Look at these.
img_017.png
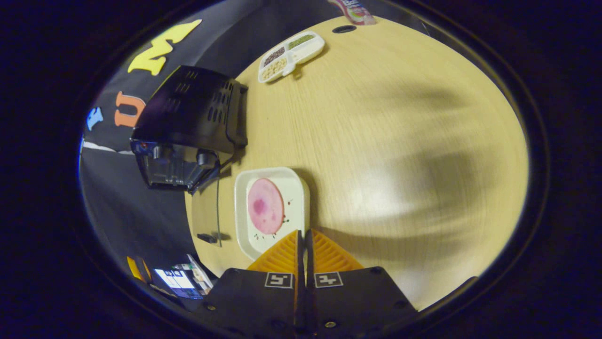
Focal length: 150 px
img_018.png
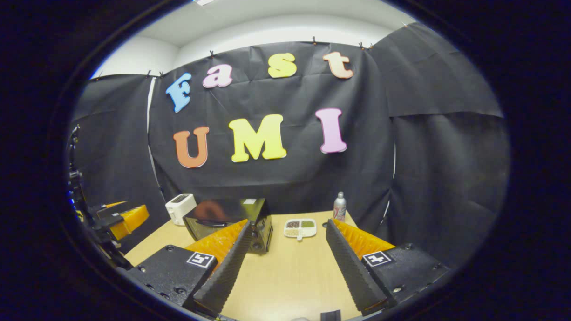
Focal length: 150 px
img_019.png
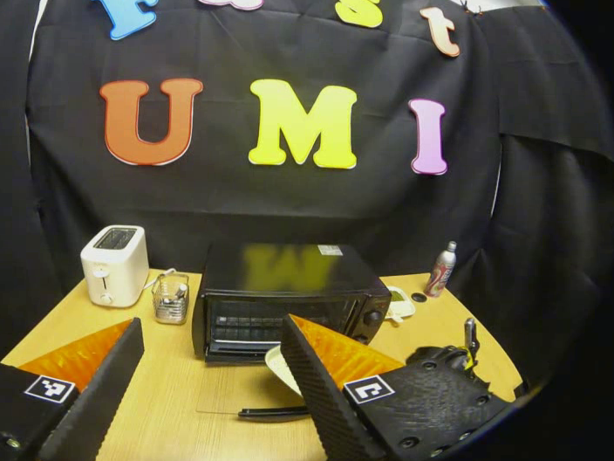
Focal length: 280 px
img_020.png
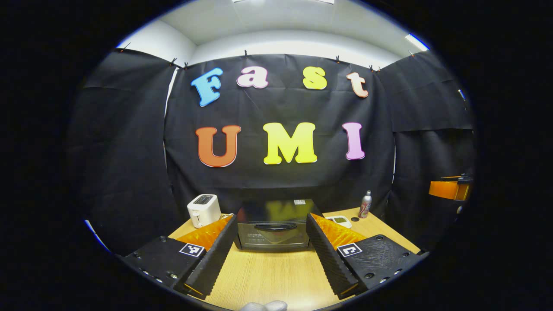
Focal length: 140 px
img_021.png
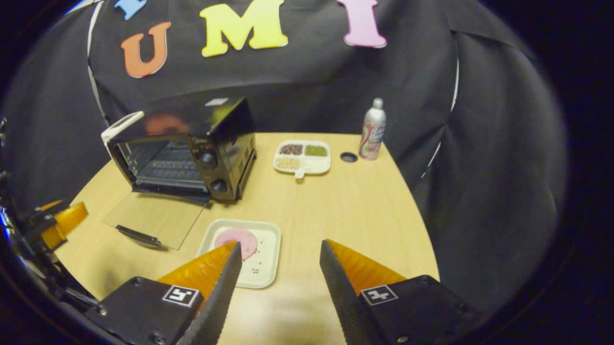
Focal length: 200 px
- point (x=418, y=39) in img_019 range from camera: 0.76 meters
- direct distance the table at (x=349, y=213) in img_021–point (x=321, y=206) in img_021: 0.06 meters
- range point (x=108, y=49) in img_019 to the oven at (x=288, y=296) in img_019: 0.88 meters
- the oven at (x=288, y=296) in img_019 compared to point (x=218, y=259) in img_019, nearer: the oven at (x=288, y=296) in img_019
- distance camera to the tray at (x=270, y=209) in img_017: 0.18 meters
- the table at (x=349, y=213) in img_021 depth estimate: 0.39 meters
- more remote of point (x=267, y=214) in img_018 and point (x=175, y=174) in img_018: point (x=175, y=174) in img_018
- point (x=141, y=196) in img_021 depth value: 0.39 meters
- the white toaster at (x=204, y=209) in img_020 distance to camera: 0.52 meters
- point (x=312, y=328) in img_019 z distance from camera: 0.14 meters
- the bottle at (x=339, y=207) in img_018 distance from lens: 0.62 meters
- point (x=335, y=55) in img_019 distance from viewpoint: 0.71 meters
